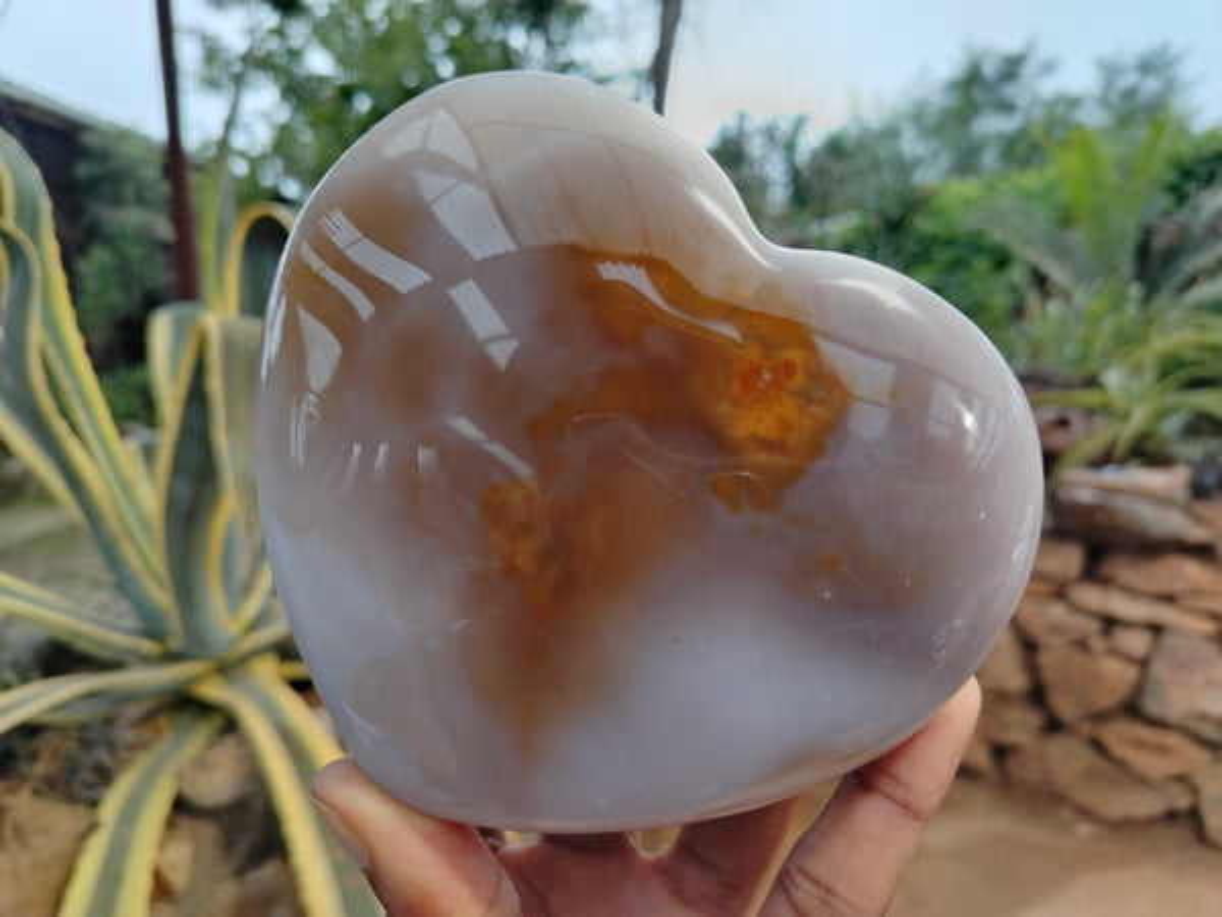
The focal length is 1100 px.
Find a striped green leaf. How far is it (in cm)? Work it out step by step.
Location: (192, 506)
Endpoints: (176, 314), (204, 657)
Size in pixels = √((204 − 176)² + (657 − 314)²) = 344 px
True size ≈ 27.8 cm
Depth = focal length × true size / size in pixels = 1100 × 27.8 / 344 = 88.9 cm
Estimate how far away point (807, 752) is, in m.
0.476
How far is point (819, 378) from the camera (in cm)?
45.9
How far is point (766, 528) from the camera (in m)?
0.457
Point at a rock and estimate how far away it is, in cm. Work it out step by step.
Location: (1094, 781)
Endpoints: (1011, 752), (1190, 807)
Size in pixels = √((1190 − 1011)² + (807 − 752)²) = 187 px
True size ≈ 25.1 cm
Depth = focal length × true size / size in pixels = 1100 × 25.1 / 187 = 147.6 cm
